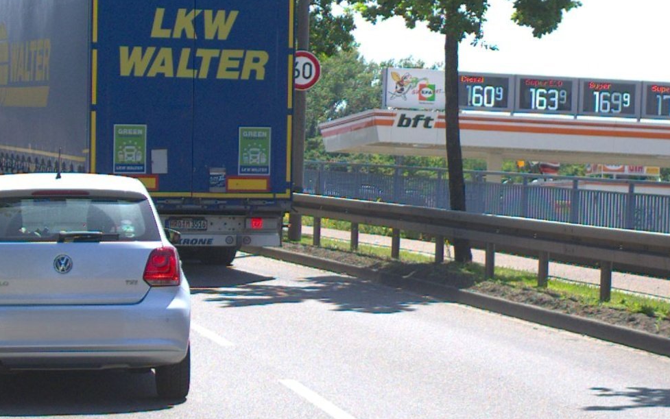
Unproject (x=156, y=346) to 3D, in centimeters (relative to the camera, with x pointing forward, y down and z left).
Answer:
(1429, 83, 109)

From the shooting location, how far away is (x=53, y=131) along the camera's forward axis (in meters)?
32.4

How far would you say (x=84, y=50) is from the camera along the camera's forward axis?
29750mm

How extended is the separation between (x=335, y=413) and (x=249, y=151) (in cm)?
1400

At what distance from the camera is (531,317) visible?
22.8 m

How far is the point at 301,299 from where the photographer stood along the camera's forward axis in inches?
987

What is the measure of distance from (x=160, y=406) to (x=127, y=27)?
13388 mm

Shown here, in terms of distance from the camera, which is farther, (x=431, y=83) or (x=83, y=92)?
(x=431, y=83)

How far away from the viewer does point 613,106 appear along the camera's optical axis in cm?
6162

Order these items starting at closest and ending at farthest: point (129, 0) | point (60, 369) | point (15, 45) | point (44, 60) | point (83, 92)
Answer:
point (60, 369) → point (129, 0) → point (83, 92) → point (44, 60) → point (15, 45)

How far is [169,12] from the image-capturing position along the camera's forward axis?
2801 cm

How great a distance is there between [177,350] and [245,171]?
555 inches

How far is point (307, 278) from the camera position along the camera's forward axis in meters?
28.7

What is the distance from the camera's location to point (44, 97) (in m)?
33.1

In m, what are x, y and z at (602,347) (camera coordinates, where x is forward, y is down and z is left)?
(19.52, 1.13, -2.20)

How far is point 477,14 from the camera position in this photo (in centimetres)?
2826

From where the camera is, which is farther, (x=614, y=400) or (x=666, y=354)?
(x=666, y=354)

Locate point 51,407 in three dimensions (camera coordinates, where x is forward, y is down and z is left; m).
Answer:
(14.67, 1.23, 1.78)

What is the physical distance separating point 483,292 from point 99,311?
35.2ft

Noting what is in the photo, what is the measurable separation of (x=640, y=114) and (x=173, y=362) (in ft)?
159

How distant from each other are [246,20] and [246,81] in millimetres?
724

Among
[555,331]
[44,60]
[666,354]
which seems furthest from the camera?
[44,60]
